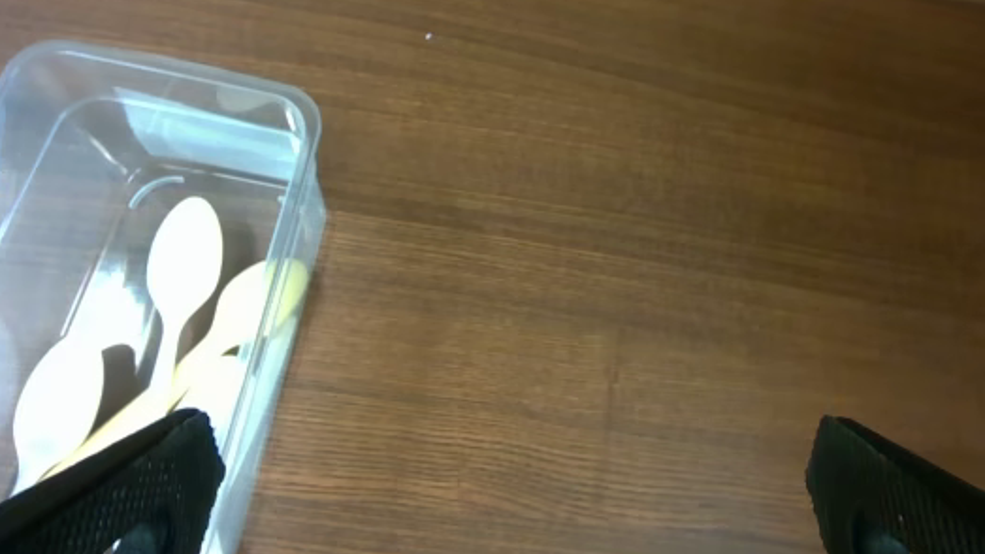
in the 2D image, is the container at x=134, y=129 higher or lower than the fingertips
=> Higher.
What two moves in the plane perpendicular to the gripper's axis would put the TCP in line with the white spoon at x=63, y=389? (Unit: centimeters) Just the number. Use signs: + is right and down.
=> [-21.4, 12.2]
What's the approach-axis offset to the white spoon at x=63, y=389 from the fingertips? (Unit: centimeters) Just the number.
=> 15.4
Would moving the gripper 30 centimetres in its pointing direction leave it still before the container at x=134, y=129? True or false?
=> False.
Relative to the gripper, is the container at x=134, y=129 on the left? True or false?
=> True.
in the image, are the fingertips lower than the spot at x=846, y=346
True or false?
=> True.
